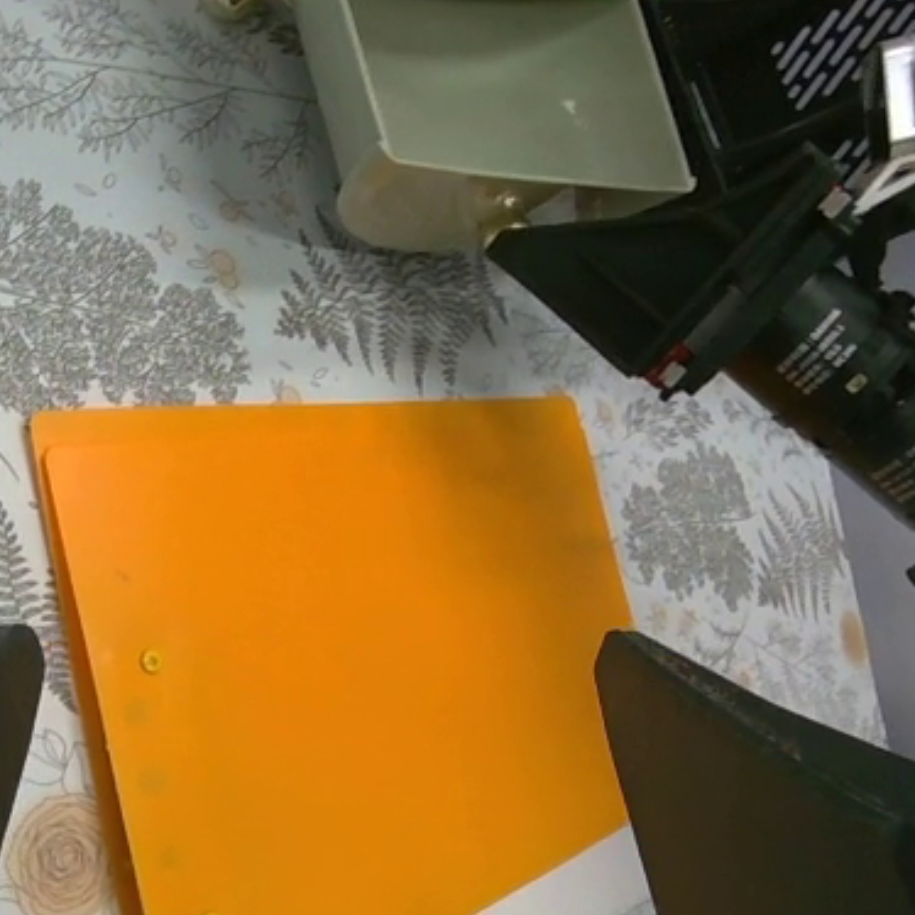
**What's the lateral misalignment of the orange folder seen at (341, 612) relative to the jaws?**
0.7 cm to the right

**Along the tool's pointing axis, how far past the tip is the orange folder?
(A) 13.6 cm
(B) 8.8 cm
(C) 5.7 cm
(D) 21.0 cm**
A

